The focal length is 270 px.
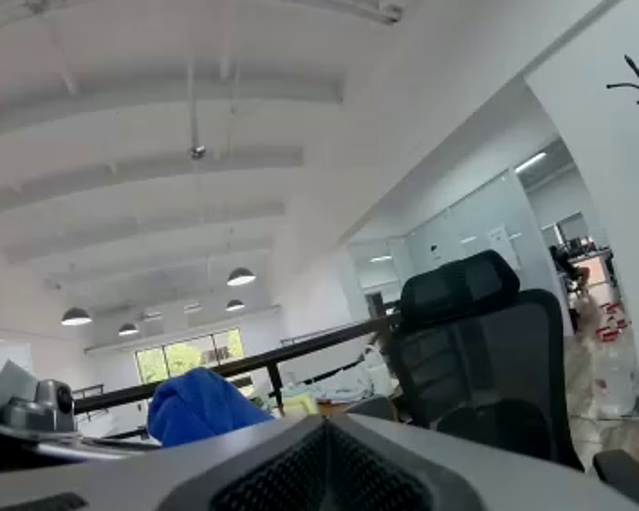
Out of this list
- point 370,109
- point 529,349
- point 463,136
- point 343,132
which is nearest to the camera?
point 529,349

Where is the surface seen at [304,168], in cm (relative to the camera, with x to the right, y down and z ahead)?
(-24.8, -139.5, 432.6)

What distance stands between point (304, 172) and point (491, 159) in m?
2.812

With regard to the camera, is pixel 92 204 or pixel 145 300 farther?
pixel 145 300

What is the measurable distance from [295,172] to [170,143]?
6.309ft

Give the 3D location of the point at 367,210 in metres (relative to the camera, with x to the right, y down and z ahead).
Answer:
(0.533, -0.510, 3.023)

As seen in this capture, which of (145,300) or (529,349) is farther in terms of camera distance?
(145,300)

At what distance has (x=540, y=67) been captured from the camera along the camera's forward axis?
1.184 m

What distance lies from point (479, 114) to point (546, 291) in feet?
5.324

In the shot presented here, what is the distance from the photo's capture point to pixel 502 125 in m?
3.042

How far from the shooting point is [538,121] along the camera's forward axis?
8.594 ft

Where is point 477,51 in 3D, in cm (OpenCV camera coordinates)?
(104.8, -141.6, 149.0)

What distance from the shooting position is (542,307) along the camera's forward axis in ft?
1.993

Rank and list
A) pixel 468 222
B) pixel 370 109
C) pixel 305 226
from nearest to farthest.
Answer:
pixel 370 109
pixel 468 222
pixel 305 226

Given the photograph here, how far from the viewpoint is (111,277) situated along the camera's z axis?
4697 mm

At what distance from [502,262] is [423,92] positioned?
1952mm

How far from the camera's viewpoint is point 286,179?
4.495m

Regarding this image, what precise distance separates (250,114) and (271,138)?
0.560 metres

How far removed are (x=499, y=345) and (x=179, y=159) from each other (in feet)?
13.384

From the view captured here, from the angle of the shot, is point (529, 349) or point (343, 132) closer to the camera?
point (529, 349)

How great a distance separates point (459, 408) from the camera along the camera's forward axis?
66.2 centimetres

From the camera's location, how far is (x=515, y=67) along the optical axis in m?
1.287

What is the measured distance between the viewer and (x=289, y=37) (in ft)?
7.372
